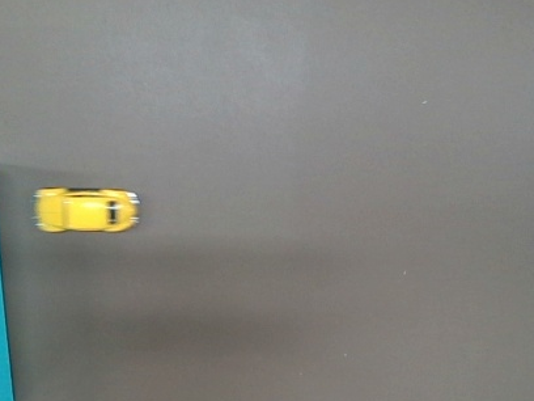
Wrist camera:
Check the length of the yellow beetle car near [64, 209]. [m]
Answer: 0.111 meters.
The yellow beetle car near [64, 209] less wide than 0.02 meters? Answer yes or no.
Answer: No.
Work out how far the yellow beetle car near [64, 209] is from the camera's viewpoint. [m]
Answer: 0.543 meters.
